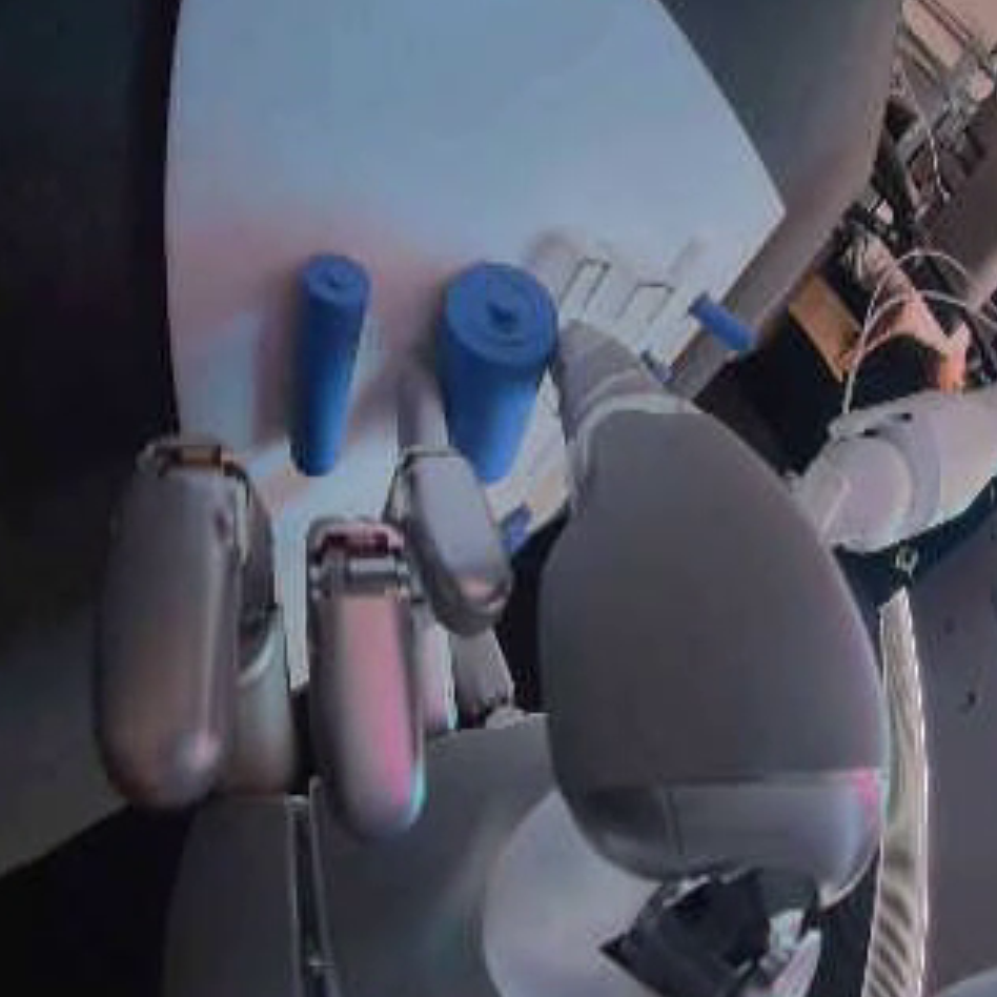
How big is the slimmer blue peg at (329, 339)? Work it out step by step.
Real size ~ 4.8 cm
Edge pixels: (320, 476), (336, 255)
Apparent size = sqrt((336 - 320)**2 + (476 - 255)**2) = 222 px
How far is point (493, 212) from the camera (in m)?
0.103
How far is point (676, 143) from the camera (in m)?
0.130
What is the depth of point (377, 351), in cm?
11.1
